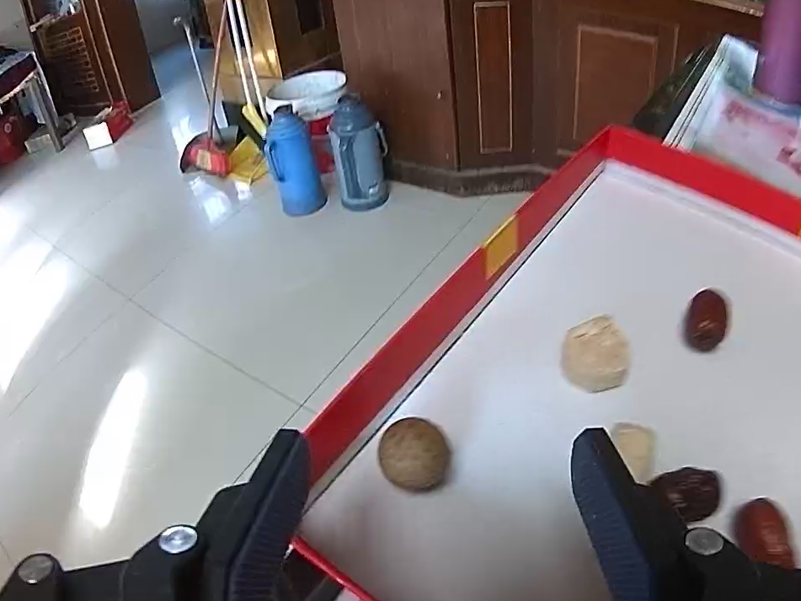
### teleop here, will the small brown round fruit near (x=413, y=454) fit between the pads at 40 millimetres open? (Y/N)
Y.

